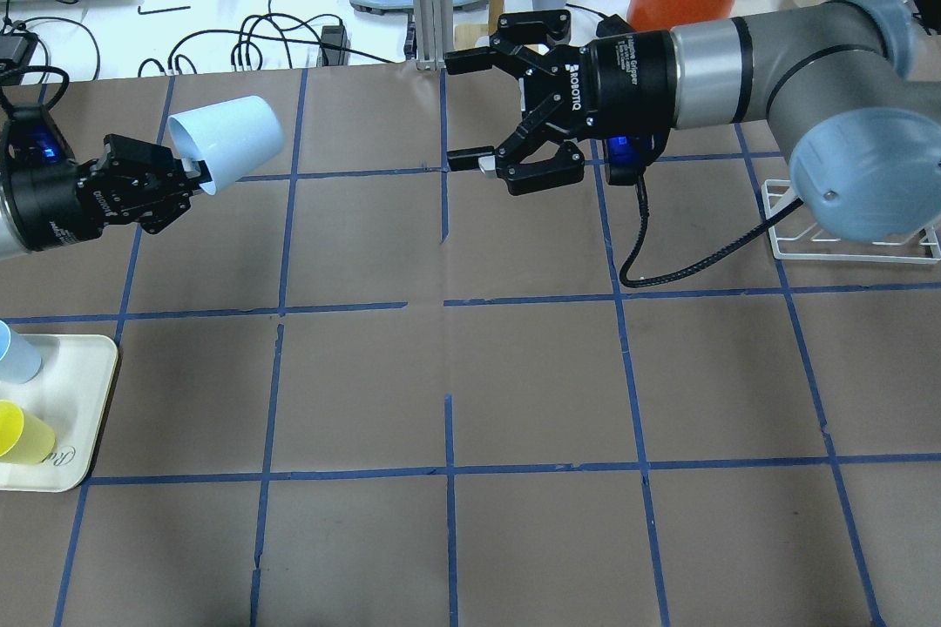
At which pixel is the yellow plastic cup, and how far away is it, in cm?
(2, 431), 80.6 cm
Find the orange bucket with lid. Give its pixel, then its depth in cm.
(642, 16), 112.0 cm
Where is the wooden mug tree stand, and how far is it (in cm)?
(467, 34), 119.7 cm
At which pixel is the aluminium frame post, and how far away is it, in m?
(434, 19), 0.973 m
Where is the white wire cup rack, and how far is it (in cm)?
(793, 238), 89.2 cm
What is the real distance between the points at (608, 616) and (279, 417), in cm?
47.9
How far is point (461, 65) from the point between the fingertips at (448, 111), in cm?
4.4
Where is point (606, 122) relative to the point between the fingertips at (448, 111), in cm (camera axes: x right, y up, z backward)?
11.7, -2.3, 4.3
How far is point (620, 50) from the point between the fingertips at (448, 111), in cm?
13.9
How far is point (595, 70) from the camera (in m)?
0.440
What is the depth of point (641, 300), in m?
0.870
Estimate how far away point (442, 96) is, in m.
1.042
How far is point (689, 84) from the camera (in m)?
0.431
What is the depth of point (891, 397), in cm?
79.8
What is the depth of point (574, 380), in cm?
82.9
